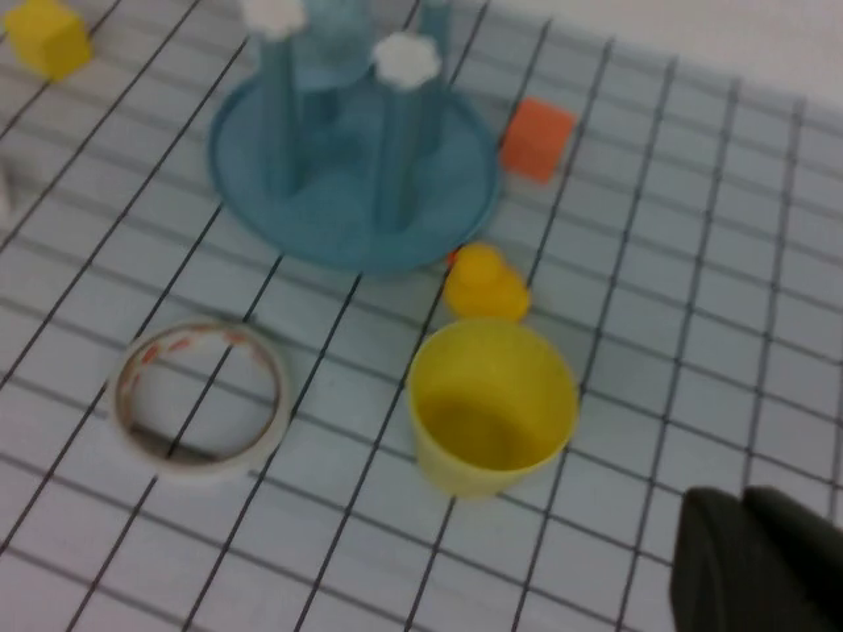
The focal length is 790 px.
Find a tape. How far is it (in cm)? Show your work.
Location: (189, 466)
Endpoints: (113, 425), (287, 378)
Span in pixels = √((287 - 113)² + (425 - 378)²) = 180 px
Physical span ≈ 9.1 cm
Distance = focal length × physical span / span in pixels = 790 × 9.1 / 180 = 39.9 cm
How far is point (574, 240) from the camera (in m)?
0.519
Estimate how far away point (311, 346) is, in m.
0.462
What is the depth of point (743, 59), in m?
0.603
